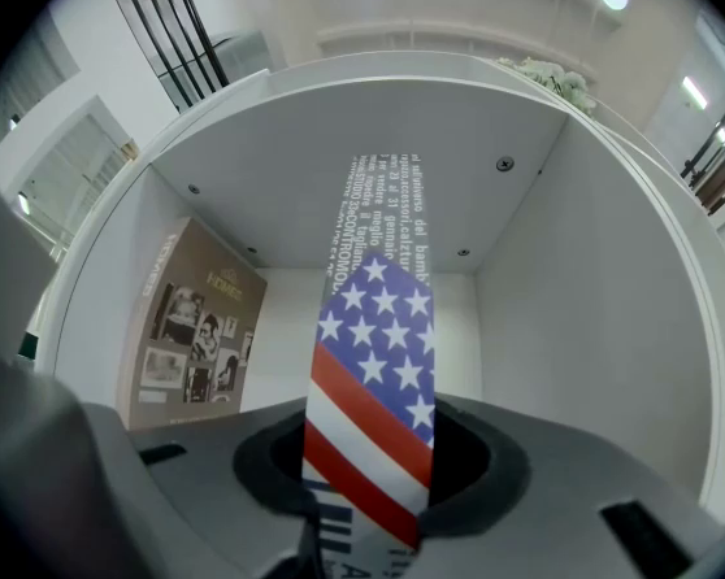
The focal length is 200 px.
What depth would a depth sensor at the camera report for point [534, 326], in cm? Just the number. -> 13
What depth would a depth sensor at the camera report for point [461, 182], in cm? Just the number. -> 15
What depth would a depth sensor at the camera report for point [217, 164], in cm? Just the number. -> 15
